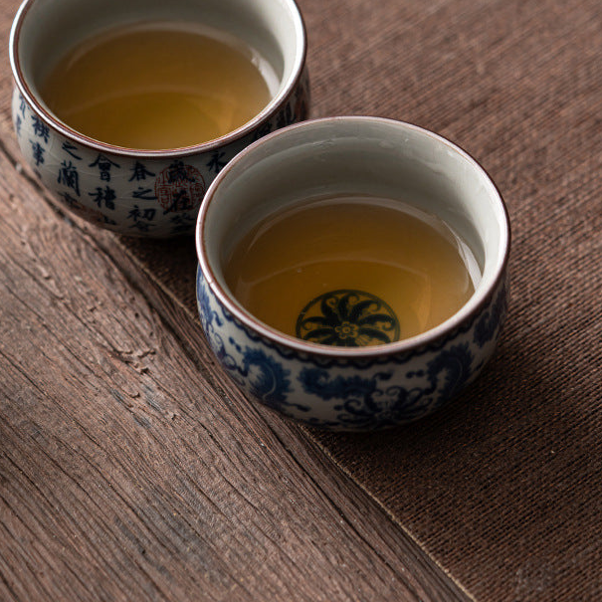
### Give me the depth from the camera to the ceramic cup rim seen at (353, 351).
33.1 cm

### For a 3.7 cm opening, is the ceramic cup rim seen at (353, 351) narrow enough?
No

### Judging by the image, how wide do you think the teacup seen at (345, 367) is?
6.9 cm

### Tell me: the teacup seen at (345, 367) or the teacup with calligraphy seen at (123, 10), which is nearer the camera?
The teacup

